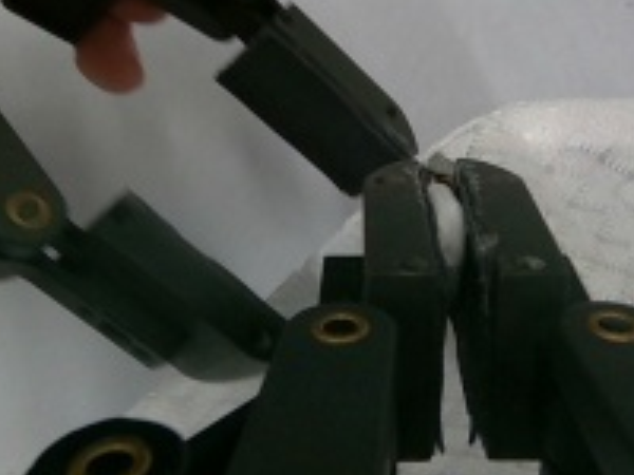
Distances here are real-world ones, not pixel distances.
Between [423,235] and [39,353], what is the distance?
145 millimetres

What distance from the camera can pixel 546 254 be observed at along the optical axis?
7.8cm

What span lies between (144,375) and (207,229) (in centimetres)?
4.2

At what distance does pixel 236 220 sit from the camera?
7.62 inches

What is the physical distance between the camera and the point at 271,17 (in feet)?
0.459

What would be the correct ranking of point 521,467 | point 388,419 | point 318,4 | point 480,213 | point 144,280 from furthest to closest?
point 318,4 → point 521,467 → point 144,280 → point 480,213 → point 388,419

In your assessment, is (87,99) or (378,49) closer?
(378,49)

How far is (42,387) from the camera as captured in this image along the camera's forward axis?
192 mm

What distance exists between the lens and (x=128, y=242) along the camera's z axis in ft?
0.373

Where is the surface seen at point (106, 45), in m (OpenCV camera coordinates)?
(-0.047, -0.043, 0.158)

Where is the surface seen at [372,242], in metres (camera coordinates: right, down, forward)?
(0.007, 0.001, 0.086)

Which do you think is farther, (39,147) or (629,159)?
(39,147)

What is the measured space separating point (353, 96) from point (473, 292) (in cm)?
6.9

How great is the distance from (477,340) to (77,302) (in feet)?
0.218

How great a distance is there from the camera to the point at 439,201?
0.320 feet

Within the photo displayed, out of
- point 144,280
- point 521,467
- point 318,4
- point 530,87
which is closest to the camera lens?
point 144,280

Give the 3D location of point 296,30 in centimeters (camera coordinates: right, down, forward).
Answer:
(-0.4, -4.3, 14.1)

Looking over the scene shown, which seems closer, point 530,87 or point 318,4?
point 530,87

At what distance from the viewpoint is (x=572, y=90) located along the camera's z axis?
0.175m

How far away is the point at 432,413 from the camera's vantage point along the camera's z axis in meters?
0.080

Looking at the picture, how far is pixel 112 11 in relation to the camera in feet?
0.497

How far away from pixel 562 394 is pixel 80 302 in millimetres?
78

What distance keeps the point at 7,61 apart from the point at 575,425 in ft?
0.783
